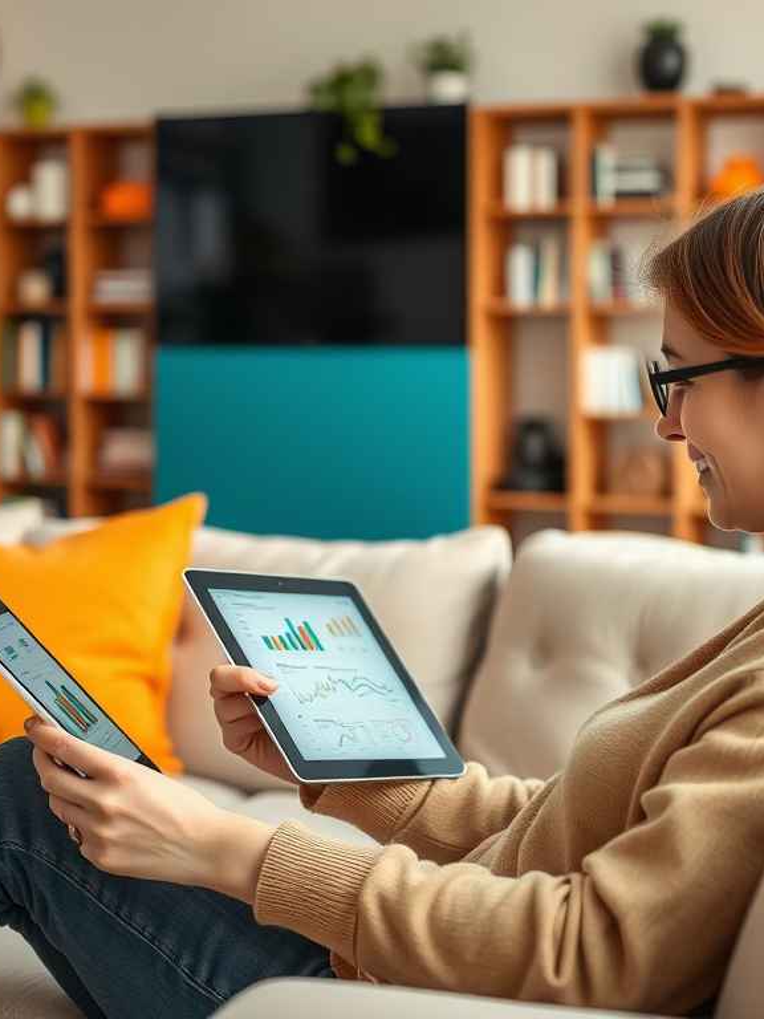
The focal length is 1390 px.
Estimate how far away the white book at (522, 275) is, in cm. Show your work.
Edge pixels: (520, 242), (520, 309)
Physical size ≈ 23.4 cm
Size in the image = 309 - 242 = 67 px
Distance = focal length · physical size / size in the image = 1390 · 23.4 / 67 = 485.5 cm
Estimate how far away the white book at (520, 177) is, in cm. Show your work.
Edge pixels: (518, 144), (518, 211)
Physical size ≈ 23.3 cm
Size in the image = 211 - 144 = 67 px
Distance = focal length · physical size / size in the image = 1390 · 23.3 / 67 = 483.4 cm
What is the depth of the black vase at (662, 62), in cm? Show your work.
Edge pixels: (662, 34), (662, 91)
Physical size ≈ 18.9 cm
Size in the image = 91 - 34 = 57 px
Distance = focal length · physical size / size in the image = 1390 · 18.9 / 57 = 460.9 cm
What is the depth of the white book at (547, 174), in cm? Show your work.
Edge pixels: (545, 146), (545, 210)
Physical size ≈ 22.2 cm
Size in the image = 210 - 146 = 64 px
Distance = focal length · physical size / size in the image = 1390 · 22.2 / 64 = 482.2 cm
